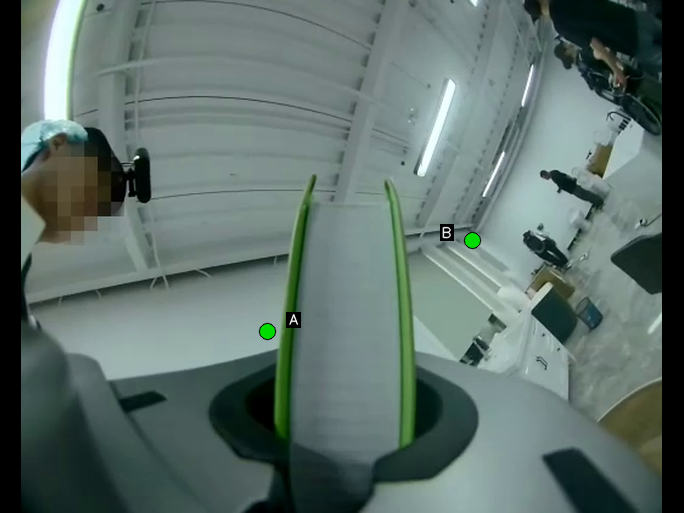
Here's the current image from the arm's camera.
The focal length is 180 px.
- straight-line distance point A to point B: 5.02 m
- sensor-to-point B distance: 4.15 m
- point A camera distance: 1.28 m
